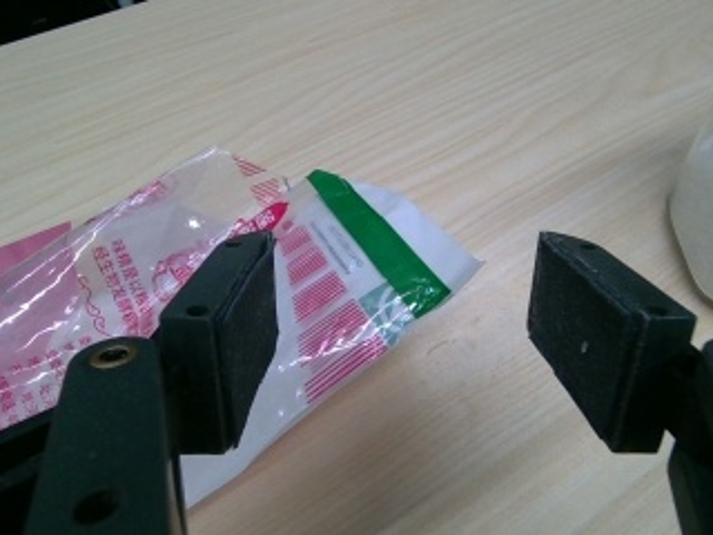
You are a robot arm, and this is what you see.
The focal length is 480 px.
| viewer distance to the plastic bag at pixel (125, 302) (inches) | 6.4 |
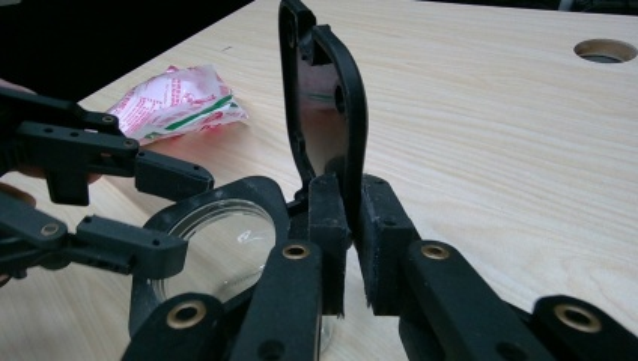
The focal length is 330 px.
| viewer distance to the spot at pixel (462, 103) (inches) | 11.9 |
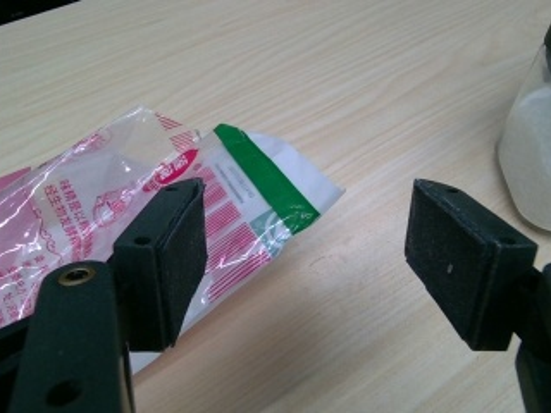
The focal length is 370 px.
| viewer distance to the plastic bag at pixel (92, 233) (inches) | 6.2 |
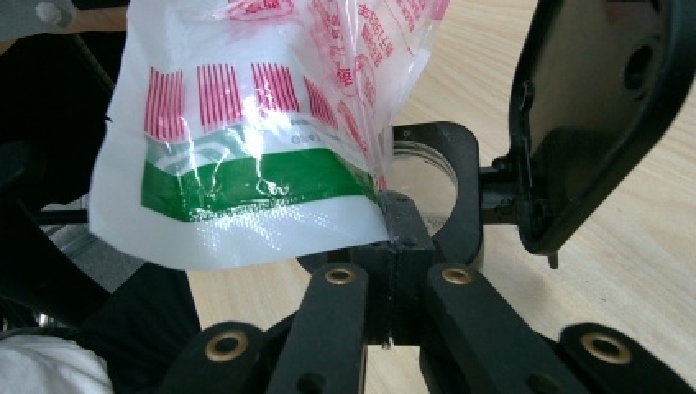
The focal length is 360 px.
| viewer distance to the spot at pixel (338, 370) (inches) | 2.0 |
